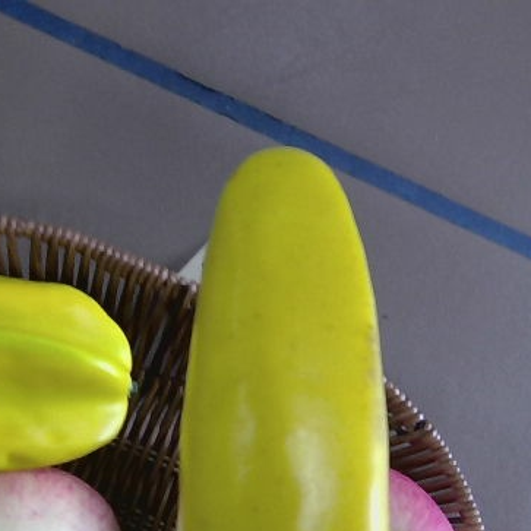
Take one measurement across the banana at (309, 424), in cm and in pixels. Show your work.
True size ≈ 3.8 cm
Edges: (182, 424), (386, 424)
Size in pixels = 386 - 182 = 204 px
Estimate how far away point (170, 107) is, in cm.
30.7
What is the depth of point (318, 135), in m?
0.31
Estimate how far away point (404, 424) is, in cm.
26.3
